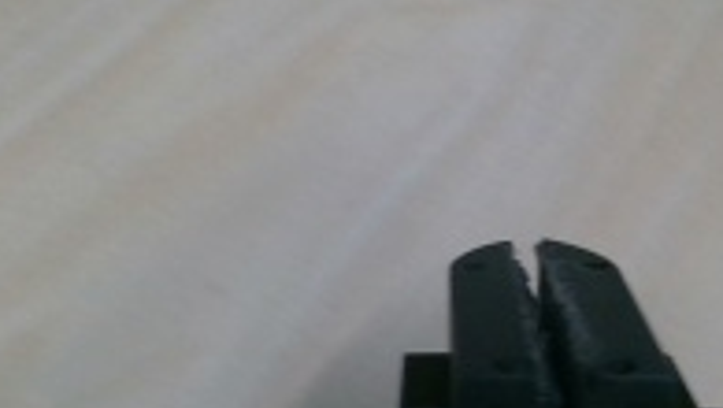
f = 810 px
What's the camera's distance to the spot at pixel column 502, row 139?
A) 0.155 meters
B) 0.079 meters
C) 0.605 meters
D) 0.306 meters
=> A) 0.155 meters
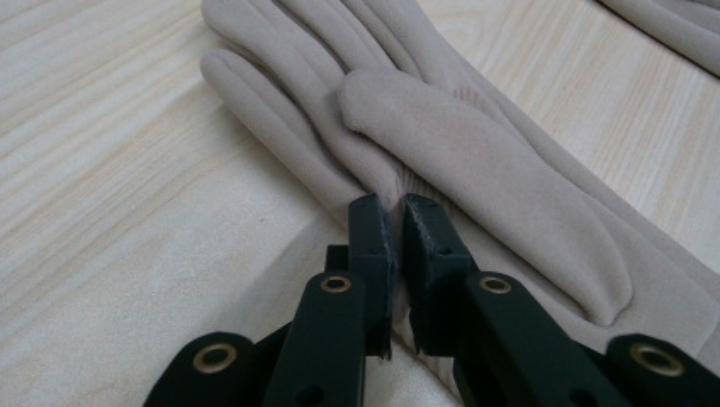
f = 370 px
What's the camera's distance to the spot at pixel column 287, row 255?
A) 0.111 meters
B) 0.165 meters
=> A) 0.111 meters
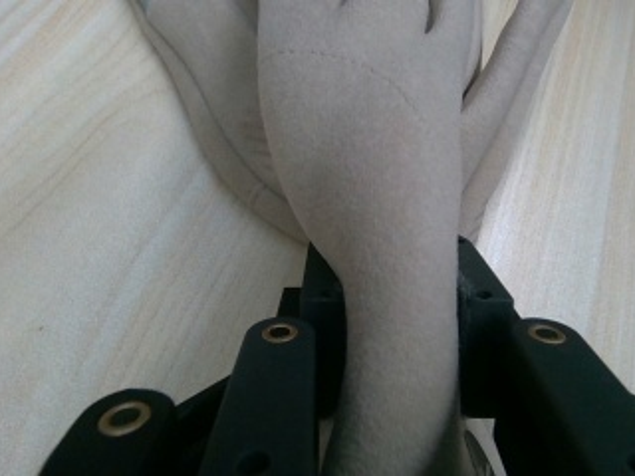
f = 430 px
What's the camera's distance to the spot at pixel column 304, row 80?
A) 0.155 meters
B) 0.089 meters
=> B) 0.089 meters
